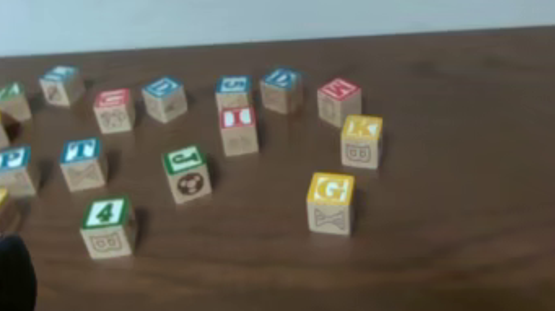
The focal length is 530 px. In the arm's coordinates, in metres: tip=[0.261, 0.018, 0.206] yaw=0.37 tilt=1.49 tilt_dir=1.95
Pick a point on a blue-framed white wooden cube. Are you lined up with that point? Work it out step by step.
Blue-framed white wooden cube: pixel (83, 160)
Going straight down, the gripper lands: below the picture
Offset right in the picture: about -0.179 m
Offset up in the picture: about 0.271 m
Picture right, in the arm's axes = (cos(yaw), sin(yaw)) = (cos(0.37), sin(0.37)) = (0.932, 0.362)
Picture up, in the arm's axes = (-sin(yaw), cos(yaw)) = (-0.362, 0.932)
Move = offset right * picture right + offset up * picture up = -0.179 * (0.932, 0.362) + 0.271 * (-0.362, 0.932) = (-0.265, 0.188) m
Goal = tip + move = (0.261, 0.018) + (-0.265, 0.188) = (-0.004, 0.206) m
Distance to move = sqrt((-0.265)^2 + 0.188^2) = 0.325 m
Lined up (within 0.02 m)? 0.325 >= 0.02, so no
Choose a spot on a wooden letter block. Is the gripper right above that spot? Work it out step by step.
Wooden letter block: pixel (329, 201)
Going straight down, the gripper lands: below the picture
Offset right in the picture: about 0.014 m
Offset up in the picture: about 0.211 m
Picture right, in the arm's axes = (cos(yaw), sin(yaw)) = (cos(0.37), sin(0.37)) = (0.932, 0.362)
Picture up, in the arm's axes = (-sin(yaw), cos(yaw)) = (-0.362, 0.932)
Move = offset right * picture right + offset up * picture up = 0.014 * (0.932, 0.362) + 0.211 * (-0.362, 0.932) = (-0.063, 0.202) m
Goal = tip + move = (0.261, 0.018) + (-0.063, 0.202) = (0.198, 0.220) m
Distance to move = sqrt((-0.063)^2 + 0.202^2) = 0.212 m
Lined up (within 0.02 m)? 0.212 >= 0.02, so no
